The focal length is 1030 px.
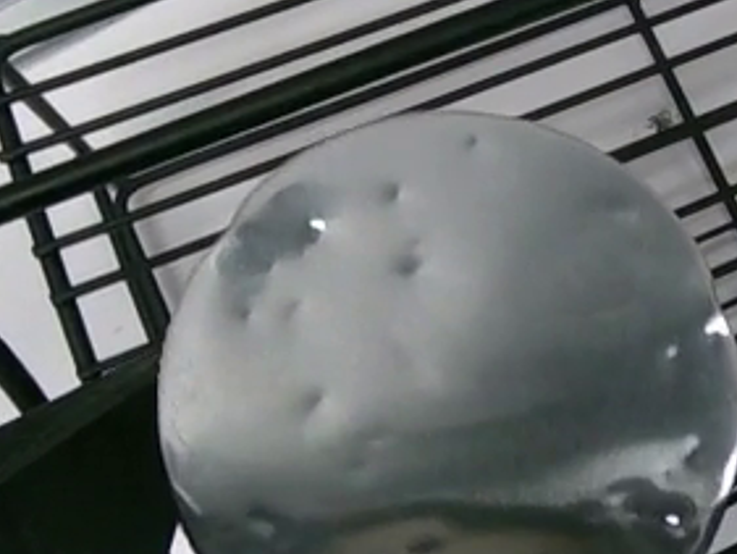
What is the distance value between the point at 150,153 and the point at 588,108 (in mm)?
284

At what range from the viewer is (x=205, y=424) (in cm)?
10.5

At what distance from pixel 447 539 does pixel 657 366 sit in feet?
0.088

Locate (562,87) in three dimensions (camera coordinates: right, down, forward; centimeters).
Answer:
(7.8, -7.6, 40.8)

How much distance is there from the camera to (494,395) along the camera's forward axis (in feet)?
0.333

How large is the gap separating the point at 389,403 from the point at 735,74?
35.2 cm

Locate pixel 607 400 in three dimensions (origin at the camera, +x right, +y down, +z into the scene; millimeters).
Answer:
(24, 12, 101)

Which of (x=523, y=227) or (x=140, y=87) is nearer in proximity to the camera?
(x=523, y=227)

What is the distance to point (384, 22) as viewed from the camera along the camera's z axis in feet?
1.359

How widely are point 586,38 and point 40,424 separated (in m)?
0.339

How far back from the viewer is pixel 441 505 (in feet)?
0.331

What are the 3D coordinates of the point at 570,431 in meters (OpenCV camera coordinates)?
(0.020, 0.015, 0.101)

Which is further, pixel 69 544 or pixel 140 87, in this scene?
pixel 140 87

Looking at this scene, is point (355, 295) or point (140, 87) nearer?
point (355, 295)

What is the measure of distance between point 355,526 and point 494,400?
1.8 cm

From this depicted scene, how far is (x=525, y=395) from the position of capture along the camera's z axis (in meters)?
0.101

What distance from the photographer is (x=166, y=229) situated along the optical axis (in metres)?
0.401

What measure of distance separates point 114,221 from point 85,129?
0.122 ft

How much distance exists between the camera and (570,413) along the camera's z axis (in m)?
0.101

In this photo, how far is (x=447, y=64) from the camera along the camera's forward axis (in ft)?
1.340

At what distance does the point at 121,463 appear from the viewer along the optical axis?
0.129 m
